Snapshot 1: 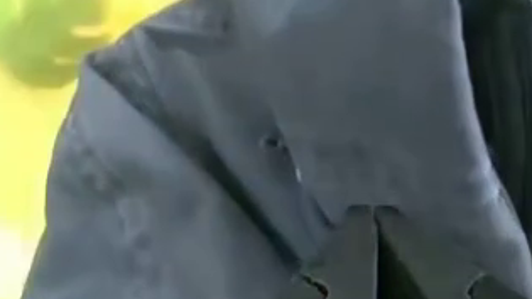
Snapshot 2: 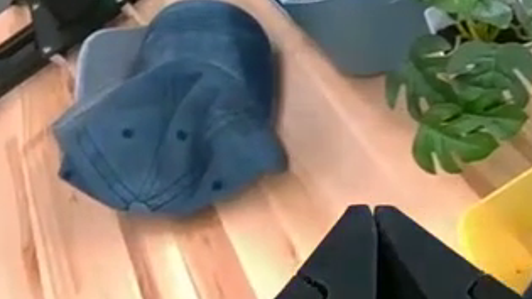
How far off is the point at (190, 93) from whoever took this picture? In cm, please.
Close to 48.1 cm.

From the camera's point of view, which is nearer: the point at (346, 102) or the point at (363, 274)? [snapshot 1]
Should be the point at (363, 274).

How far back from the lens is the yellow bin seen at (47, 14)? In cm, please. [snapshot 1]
Roughly 18.5 cm.

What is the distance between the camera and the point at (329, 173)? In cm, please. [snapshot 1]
Somewhere near 12.5 cm.

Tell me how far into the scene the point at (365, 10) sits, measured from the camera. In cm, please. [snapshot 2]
40.7 cm.

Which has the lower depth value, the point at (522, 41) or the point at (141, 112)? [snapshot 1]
I'd say the point at (522, 41).

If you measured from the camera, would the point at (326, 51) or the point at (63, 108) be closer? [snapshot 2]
The point at (326, 51) is closer to the camera.

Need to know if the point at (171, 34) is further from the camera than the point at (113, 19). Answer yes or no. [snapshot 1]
no

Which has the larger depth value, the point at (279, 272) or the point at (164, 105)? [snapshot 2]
The point at (164, 105) is the farther one.

